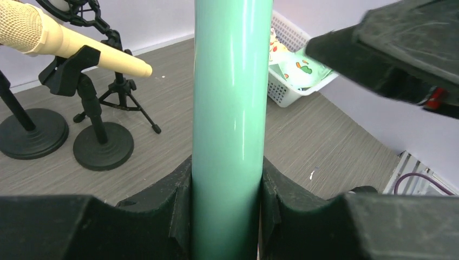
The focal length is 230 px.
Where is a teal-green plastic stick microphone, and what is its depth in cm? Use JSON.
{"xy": [233, 21], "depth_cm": 8.8}
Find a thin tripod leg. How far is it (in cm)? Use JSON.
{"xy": [155, 127], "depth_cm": 50.9}
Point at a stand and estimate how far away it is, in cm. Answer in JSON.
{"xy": [104, 142], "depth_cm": 45.3}
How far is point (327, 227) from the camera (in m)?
0.043
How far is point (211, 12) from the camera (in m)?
0.089
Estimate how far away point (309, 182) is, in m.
0.546
